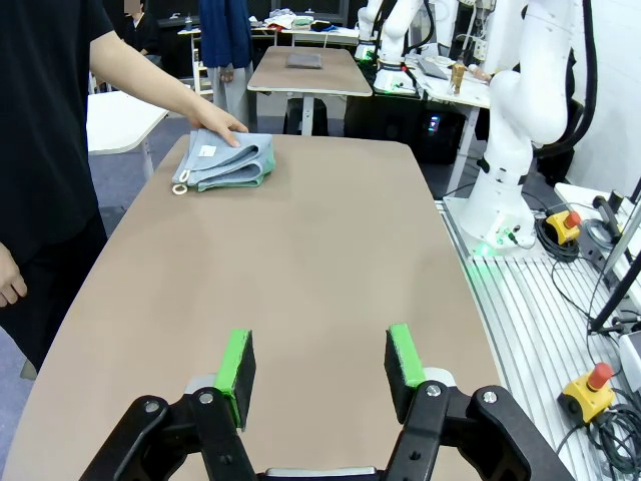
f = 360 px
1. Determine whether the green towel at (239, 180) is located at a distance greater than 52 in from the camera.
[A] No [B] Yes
A
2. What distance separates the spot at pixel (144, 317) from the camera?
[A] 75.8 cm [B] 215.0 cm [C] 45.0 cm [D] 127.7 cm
C
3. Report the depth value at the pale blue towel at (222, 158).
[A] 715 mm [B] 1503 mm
A
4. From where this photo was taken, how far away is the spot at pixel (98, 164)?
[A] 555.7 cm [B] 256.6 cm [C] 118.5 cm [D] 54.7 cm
B
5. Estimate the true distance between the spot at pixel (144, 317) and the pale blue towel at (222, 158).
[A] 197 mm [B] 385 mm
B
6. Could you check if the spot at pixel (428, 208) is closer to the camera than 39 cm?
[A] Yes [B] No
B
